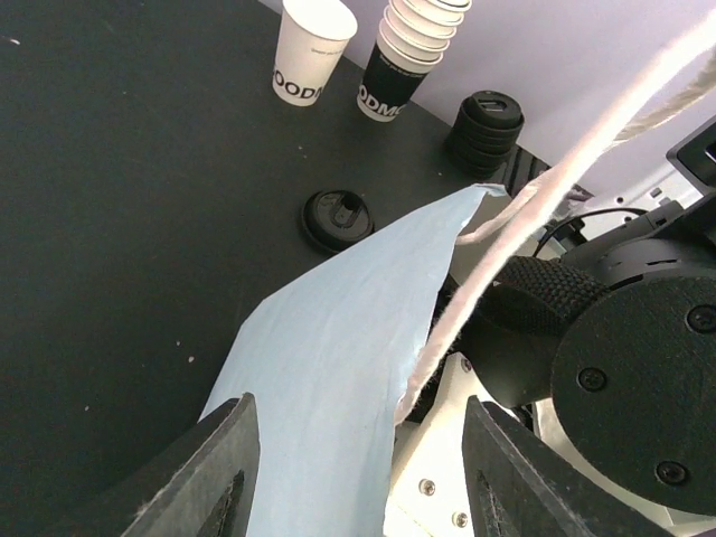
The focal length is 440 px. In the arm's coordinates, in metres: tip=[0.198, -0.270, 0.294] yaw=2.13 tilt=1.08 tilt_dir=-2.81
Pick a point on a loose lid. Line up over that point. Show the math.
Loose lid: pixel (337, 216)
Where the gripper would land: (217, 517)
Error right in the image ≈ 0.073 m
Error up in the image ≈ 0.290 m
Image right, in the arm's axes = (cos(yaw), sin(yaw)) = (cos(2.13), sin(2.13)) = (-0.531, 0.848)
Image up, in the arm's axes = (-sin(yaw), cos(yaw)) = (-0.848, -0.531)
Move = error right × image right + error up × image up = 0.073 × (-0.531, 0.848) + 0.290 × (-0.848, -0.531) = (-0.285, -0.092) m
Goal = tip + move = (0.198, -0.270) + (-0.285, -0.092) = (-0.087, -0.362) m
Length of the move = √((-0.285)² + (-0.092)²) = 0.299 m
Lined up to begin with (within 0.02 m)? 0.299 ≥ 0.02, so no
